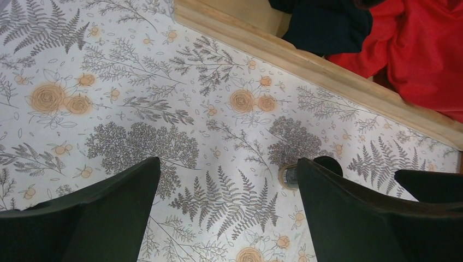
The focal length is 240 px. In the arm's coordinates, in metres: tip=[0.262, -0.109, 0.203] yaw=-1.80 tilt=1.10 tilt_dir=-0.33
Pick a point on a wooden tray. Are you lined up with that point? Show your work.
Wooden tray: at (253, 38)
Going straight down, the gripper lands at: (204, 175)
Offset right in the picture ≈ 0.065 m
Offset up in the picture ≈ 0.203 m
Picture right, in the arm's axes = (cos(yaw), sin(yaw)) = (cos(-1.80), sin(-1.80)) = (-0.227, -0.974)
Picture up, in the arm's axes = (-sin(yaw), cos(yaw)) = (0.974, -0.227)
Move = offset right · picture right + offset up · picture up = 0.065 · (-0.227, -0.974) + 0.203 · (0.974, -0.227) = (0.183, -0.109) m
New position = tip + move = (0.262, -0.109) + (0.183, -0.109) = (0.445, -0.218) m
Length of the move = √(0.183² + (-0.109)²) = 0.213 m
Lined up (within 0.02 m)? 0.213 ≥ 0.02, so no
